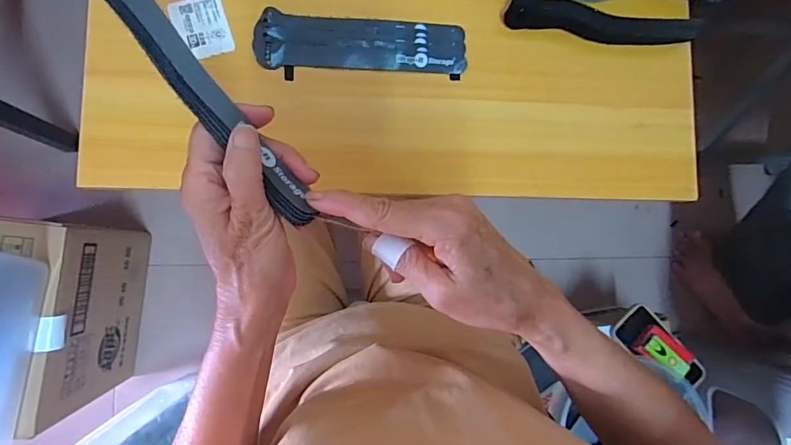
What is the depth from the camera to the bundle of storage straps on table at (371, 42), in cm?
42.3
